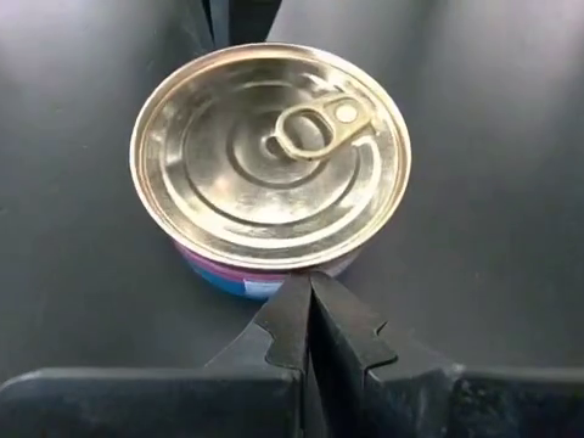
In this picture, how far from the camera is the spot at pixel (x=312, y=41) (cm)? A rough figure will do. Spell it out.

Twenty centimetres.

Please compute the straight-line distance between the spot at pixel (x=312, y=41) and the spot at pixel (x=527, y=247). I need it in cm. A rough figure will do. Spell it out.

Fourteen centimetres.

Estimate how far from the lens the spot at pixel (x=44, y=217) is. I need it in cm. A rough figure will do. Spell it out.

Fifteen centimetres.

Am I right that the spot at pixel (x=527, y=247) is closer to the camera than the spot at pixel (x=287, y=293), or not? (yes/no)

No.

